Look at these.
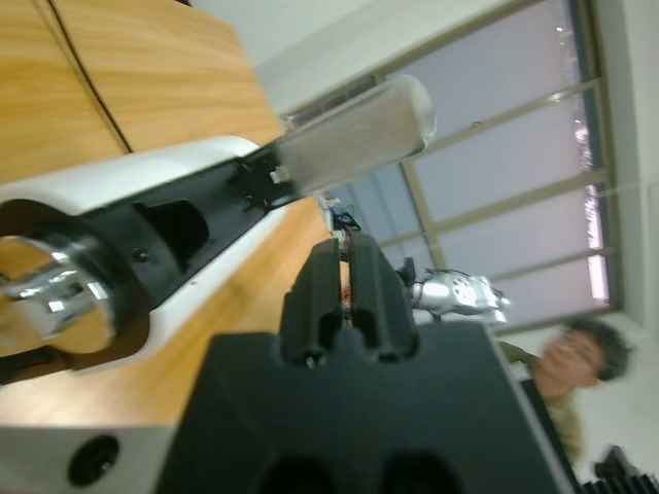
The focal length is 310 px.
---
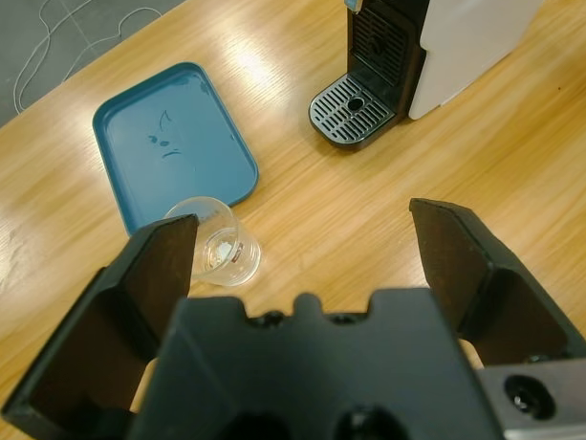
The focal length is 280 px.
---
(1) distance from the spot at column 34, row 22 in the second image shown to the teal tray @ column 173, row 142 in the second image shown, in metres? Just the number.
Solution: 2.49
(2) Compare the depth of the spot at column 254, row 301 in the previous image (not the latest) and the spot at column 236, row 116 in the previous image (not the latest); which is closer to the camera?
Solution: spot at column 254, row 301 in the previous image (not the latest)
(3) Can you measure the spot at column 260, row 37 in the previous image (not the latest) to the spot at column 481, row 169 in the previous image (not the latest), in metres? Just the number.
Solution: 1.71
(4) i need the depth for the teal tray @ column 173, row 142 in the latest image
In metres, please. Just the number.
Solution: 0.38
